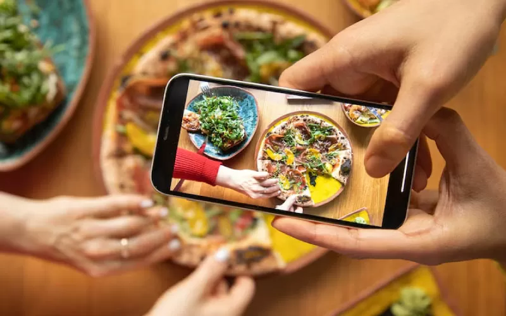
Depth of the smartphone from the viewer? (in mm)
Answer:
278 millimetres
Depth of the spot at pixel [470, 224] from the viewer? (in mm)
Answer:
270 millimetres
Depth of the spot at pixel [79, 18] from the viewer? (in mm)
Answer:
362 millimetres
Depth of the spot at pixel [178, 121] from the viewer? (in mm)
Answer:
276 millimetres
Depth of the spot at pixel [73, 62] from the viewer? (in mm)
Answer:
368 millimetres
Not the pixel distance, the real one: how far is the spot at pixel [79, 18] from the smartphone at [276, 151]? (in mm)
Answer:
188 millimetres
